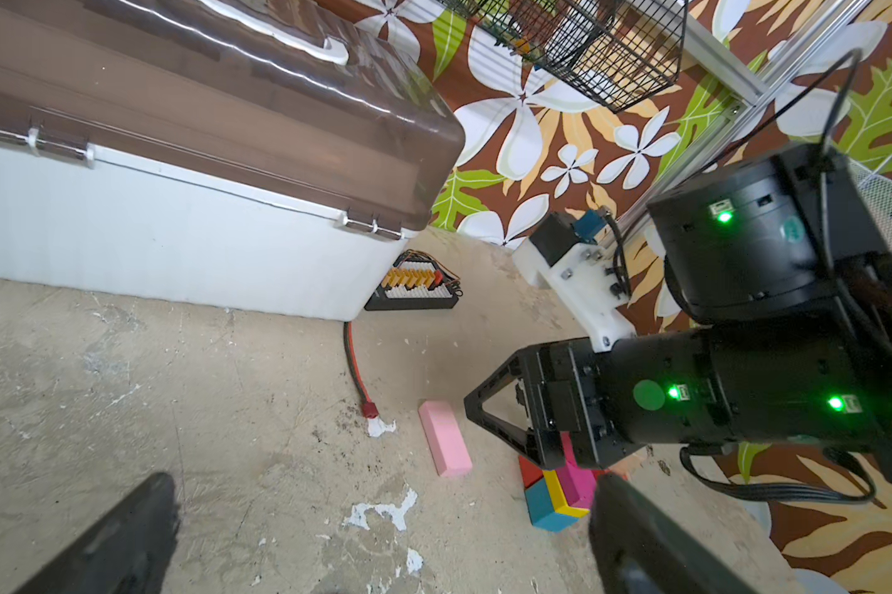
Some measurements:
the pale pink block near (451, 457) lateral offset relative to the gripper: 6 centimeters to the right
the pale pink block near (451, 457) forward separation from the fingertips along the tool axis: 20 centimeters
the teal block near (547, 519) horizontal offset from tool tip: 15 centimeters to the right
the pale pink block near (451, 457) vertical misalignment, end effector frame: 22 centimeters down
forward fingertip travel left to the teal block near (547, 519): 17 centimeters
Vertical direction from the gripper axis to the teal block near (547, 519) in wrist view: down
